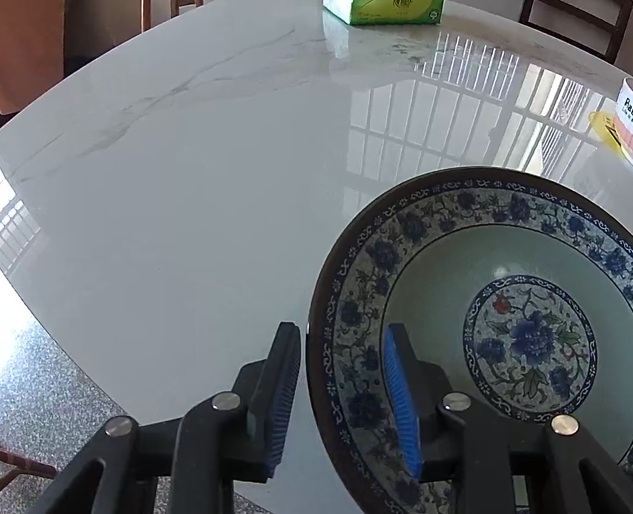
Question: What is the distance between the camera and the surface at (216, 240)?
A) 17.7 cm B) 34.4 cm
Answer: A

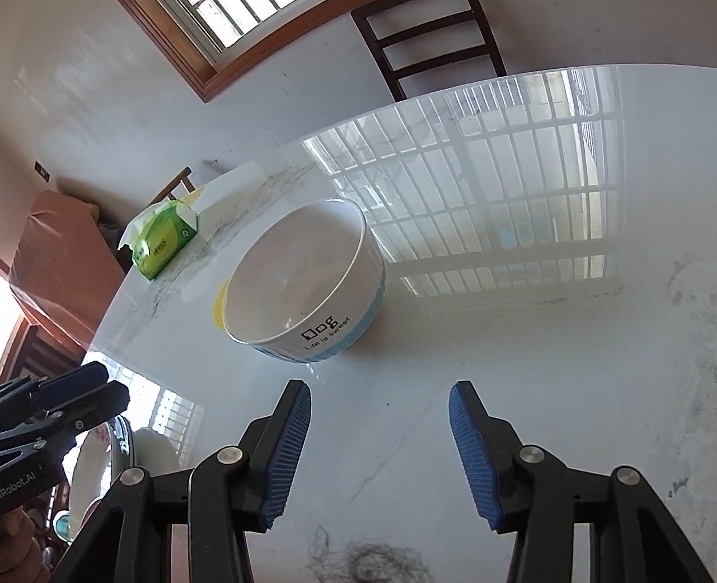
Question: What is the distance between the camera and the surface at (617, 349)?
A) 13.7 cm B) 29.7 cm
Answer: A

